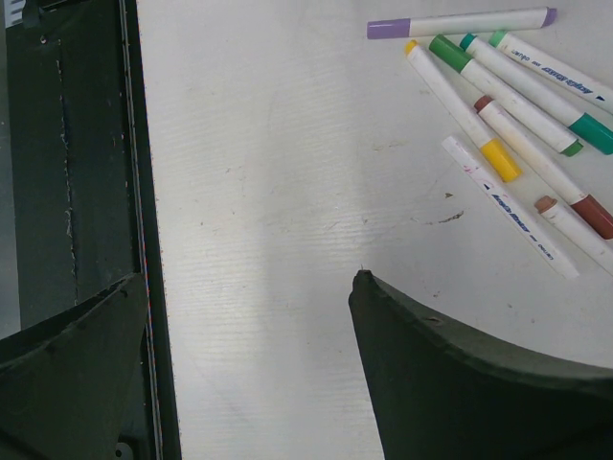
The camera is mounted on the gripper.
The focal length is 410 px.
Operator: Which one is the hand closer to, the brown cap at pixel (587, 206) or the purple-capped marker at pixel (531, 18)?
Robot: brown cap
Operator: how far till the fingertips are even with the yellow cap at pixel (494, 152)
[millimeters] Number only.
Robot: 140
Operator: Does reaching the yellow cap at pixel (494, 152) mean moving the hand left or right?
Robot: right
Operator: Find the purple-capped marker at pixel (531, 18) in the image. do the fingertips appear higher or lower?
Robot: lower
